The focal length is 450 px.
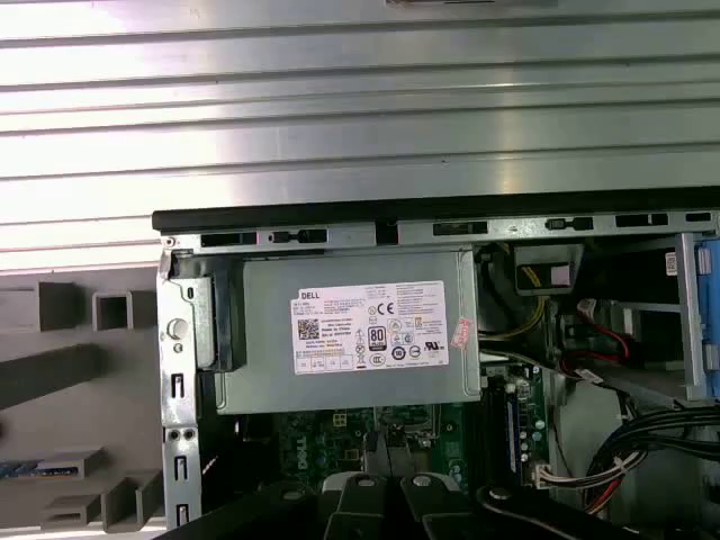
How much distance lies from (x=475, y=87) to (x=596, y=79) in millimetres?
110

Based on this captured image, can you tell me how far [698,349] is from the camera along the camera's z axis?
0.220m

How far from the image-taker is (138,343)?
0.371 meters

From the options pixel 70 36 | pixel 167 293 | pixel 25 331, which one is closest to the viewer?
pixel 167 293

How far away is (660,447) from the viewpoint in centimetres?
29.8

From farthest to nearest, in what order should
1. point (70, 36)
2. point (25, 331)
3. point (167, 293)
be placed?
point (70, 36) > point (25, 331) > point (167, 293)

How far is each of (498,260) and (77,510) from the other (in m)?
0.391

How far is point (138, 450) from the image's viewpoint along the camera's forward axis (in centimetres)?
36.7

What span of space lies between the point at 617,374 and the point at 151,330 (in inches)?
13.95

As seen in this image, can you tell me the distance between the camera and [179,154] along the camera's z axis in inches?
15.06

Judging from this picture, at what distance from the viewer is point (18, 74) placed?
382 mm

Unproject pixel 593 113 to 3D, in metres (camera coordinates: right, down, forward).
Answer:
(0.208, -0.145, 0.393)

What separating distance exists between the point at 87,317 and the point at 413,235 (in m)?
0.304

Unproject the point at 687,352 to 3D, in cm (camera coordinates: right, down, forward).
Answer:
(16.6, 3.9, 22.3)

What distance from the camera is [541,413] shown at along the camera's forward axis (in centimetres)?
36.5

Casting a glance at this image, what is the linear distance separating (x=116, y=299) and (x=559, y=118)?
0.403m

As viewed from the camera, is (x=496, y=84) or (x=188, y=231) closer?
(x=188, y=231)

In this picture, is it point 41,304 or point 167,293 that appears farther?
point 41,304

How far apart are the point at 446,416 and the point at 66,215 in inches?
14.28

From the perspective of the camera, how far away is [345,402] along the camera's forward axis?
22.2 cm

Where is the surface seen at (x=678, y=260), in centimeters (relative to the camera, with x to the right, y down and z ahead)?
(16.3, -0.8, 22.5)

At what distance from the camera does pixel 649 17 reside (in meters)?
0.397

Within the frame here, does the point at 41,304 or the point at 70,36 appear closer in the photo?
the point at 41,304
